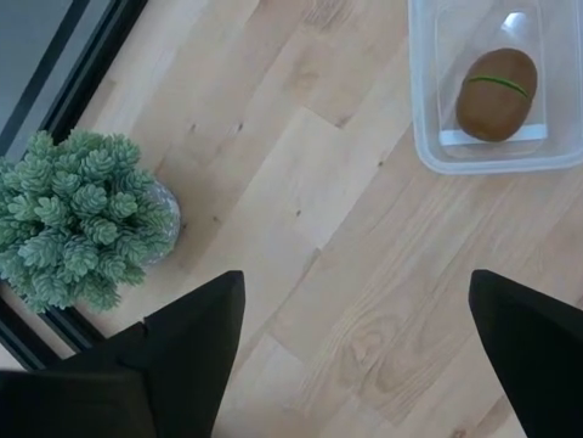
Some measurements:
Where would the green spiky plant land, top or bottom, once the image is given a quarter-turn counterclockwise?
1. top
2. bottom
2
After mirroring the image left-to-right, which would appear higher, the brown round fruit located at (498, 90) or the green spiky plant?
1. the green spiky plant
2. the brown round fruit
2
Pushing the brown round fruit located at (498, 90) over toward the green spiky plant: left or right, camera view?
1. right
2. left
2
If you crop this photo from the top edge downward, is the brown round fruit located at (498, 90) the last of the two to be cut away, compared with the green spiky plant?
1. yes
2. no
2
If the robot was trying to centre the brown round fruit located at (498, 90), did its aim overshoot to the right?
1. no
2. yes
1
